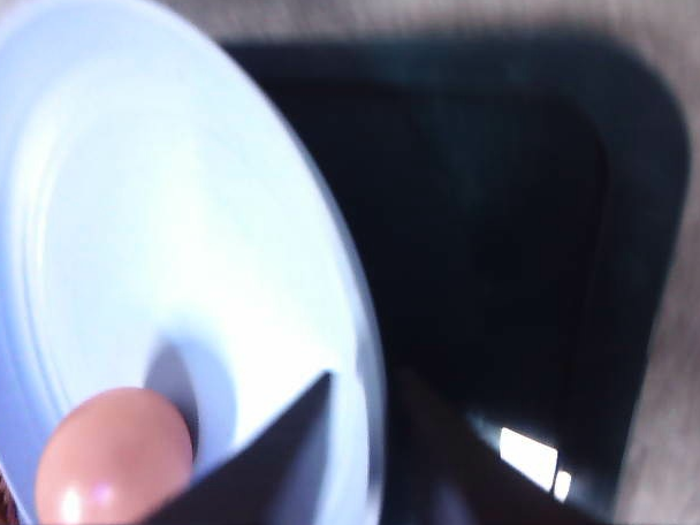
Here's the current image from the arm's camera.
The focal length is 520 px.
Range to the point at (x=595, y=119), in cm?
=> about 9.3 cm
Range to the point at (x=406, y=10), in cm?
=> about 11.0 cm
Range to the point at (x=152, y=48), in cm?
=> about 12.7 cm
